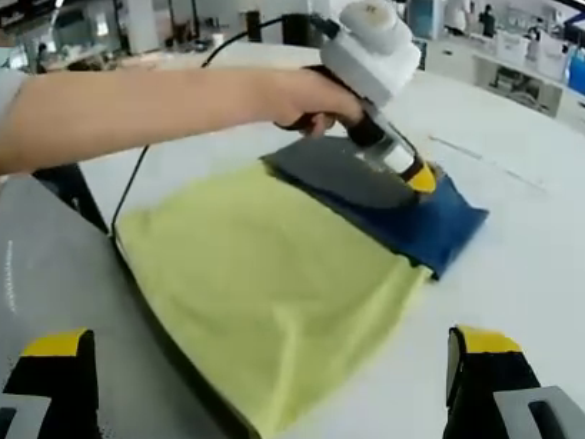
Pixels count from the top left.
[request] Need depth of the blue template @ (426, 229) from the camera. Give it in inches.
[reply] ~13.8 in
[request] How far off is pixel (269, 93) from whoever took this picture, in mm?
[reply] ~216 mm
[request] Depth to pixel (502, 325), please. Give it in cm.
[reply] ~24.6 cm
